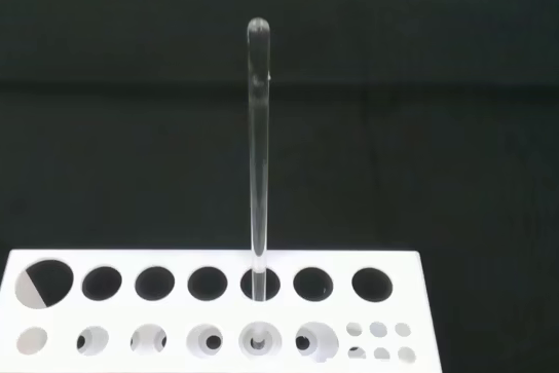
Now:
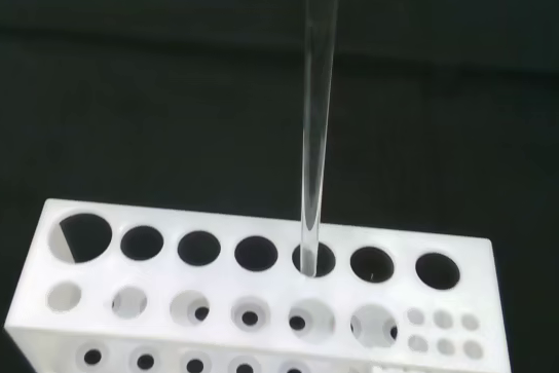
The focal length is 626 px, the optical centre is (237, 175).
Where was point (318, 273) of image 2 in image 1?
[266, 296]
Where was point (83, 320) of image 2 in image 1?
[50, 361]
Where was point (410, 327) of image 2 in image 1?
[349, 339]
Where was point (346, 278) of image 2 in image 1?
[290, 299]
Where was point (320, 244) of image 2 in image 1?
[266, 269]
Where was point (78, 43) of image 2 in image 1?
[37, 94]
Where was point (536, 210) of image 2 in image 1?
[473, 216]
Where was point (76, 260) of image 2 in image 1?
[45, 303]
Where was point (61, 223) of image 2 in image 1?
[26, 271]
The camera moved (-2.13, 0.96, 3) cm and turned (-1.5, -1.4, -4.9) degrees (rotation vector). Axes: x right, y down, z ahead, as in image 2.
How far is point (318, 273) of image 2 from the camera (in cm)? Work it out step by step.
Same point in image 1: (266, 296)
Lens distortion: small
With the camera's turn undone = (266, 296) rotated by (1.5, 1.4, 4.9) degrees = (271, 282)
Disparity in x = 271 - 318 = -47 px
Pixels from centre = 271 - 237 = 34 px
Depth = (focal length * move right - pixels from centre * move ahead) / disparity = (626 * (-2.13) - 34 * 3) / (-47) = (-1333.38 - 102) / (-47) = -1435.38 / (-47) = 30.5 cm
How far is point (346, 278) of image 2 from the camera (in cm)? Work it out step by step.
Same point in image 1: (290, 299)
Lens distortion: small
With the camera's turn undone = (290, 299) rotated by (1.5, 1.4, 4.9) degrees = (295, 287)
Disparity in x = 295 - 346 = -51 px
Pixels from centre = 295 - 237 = 58 px
Depth = (focal length * move right - pixels from centre * move ahead) / disparity = (626 * (-2.13) - 58 * 3) / (-51) = (-1333.38 - 174) / (-51) = -1507.38 / (-51) = 29.6 cm
